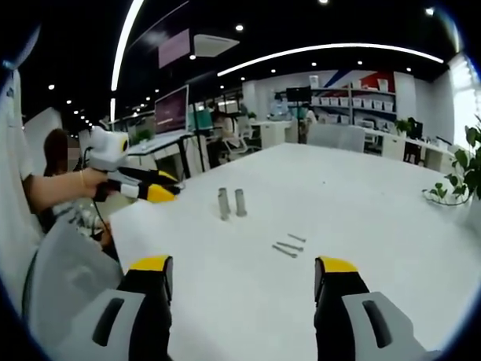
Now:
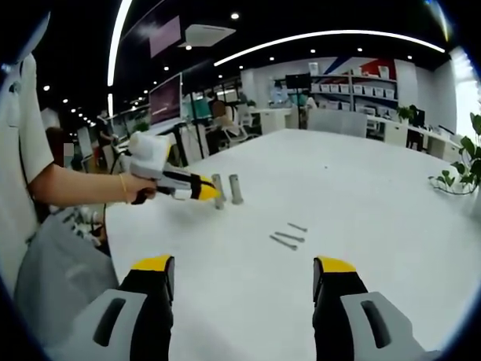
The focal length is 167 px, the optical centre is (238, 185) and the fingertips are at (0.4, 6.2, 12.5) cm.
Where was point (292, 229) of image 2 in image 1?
[292, 240]
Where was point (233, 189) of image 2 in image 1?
[237, 202]
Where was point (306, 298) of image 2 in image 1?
[305, 305]
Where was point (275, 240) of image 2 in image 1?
[276, 249]
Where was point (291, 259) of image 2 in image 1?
[291, 267]
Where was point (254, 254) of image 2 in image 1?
[257, 261]
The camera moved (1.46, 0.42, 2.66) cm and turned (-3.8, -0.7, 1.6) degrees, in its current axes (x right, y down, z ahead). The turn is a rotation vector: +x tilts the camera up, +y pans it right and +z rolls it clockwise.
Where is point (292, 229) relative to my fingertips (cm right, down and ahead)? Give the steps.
Same point in image 1: (292, 240)
Lens distortion: small
With the camera's turn undone = (292, 240) rotated by (3.8, 0.7, -1.6) degrees = (295, 227)
Disparity in x = 295 - 292 = 3 px, too small to triangulate
Depth by eye ≈ 27.1 cm
Right of the camera ≈ 9.4 cm
Down from the camera ≈ 7.7 cm
From the fingertips = (right, down, depth) - fingertips = (9.4, 7.7, 27.1) - (0.4, 6.2, 12.5) = (9.0, 1.5, 14.6) cm
Between the fingers? no
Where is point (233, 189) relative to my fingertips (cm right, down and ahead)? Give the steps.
Same point in image 1: (237, 202)
Lens distortion: small
With the camera's turn undone = (237, 202) rotated by (3.8, 0.7, -1.6) degrees = (239, 191)
Disparity in x = 239 - 233 = 6 px, too small to triangulate
Depth by eye ≈ 35.4 cm
Right of the camera ≈ -1.2 cm
Down from the camera ≈ 0.7 cm
From the fingertips = (right, down, depth) - fingertips = (-1.2, 0.7, 35.4) - (0.4, 6.2, 12.5) = (-1.6, -5.5, 22.9) cm
Between the fingers? no
